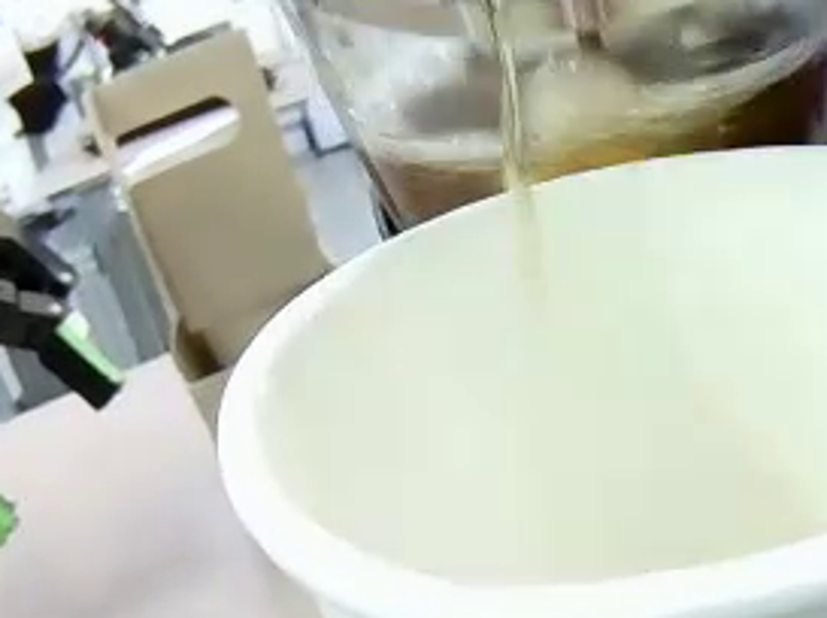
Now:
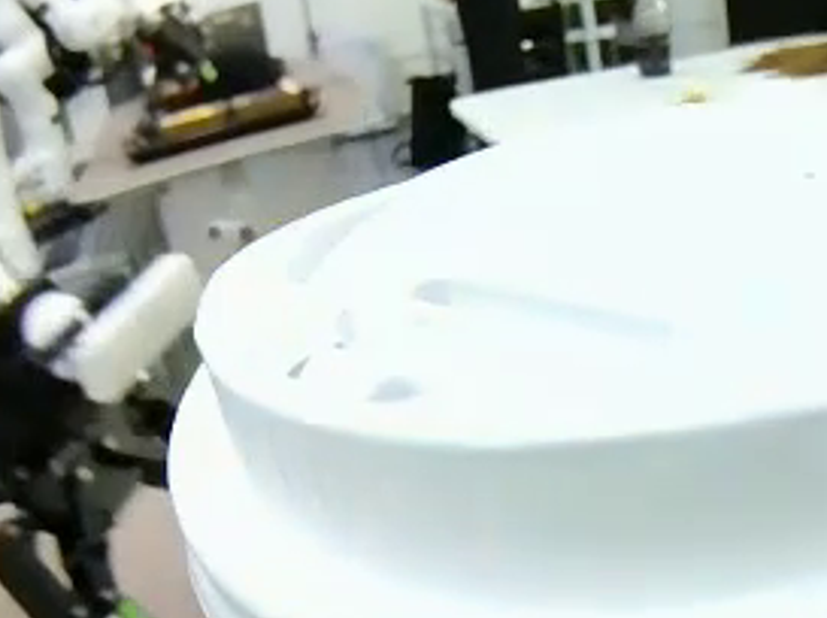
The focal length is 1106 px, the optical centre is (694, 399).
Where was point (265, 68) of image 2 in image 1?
hidden
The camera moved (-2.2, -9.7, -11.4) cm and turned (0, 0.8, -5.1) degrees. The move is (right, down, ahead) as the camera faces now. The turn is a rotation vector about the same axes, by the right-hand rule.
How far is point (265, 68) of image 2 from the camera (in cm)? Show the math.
Same point in image 1: hidden, so can't triangulate
Depth ≈ 217.6 cm
